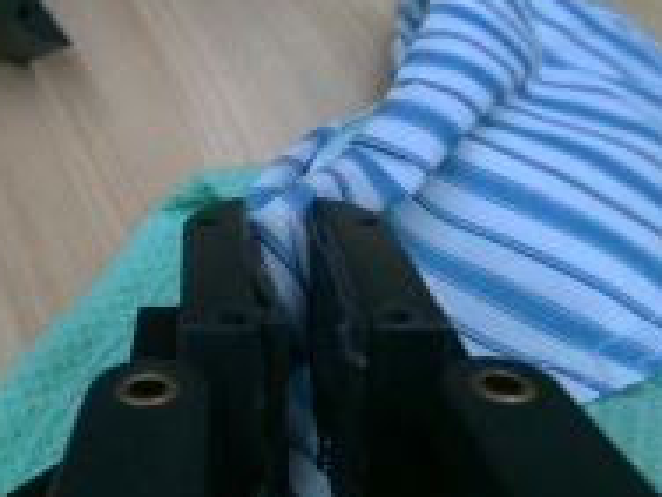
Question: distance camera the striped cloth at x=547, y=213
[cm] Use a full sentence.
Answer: The distance from the camera to the striped cloth at x=547, y=213 is 14.1 cm.

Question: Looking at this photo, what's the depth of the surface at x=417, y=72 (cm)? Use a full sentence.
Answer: Along the camera's viewing axis, the surface at x=417, y=72 is 14.8 cm out.

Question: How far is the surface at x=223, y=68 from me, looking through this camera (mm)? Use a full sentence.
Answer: The z-distance from the camera to the surface at x=223, y=68 is 182 mm.

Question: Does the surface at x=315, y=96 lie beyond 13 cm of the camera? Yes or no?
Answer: yes

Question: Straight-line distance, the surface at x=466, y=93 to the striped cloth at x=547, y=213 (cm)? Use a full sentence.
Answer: The striped cloth at x=547, y=213 lies at a distance from the surface at x=466, y=93 of about 2.6 cm.

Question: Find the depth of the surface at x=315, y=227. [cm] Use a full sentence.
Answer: The surface at x=315, y=227 appears at a camera distance of 10.4 cm.

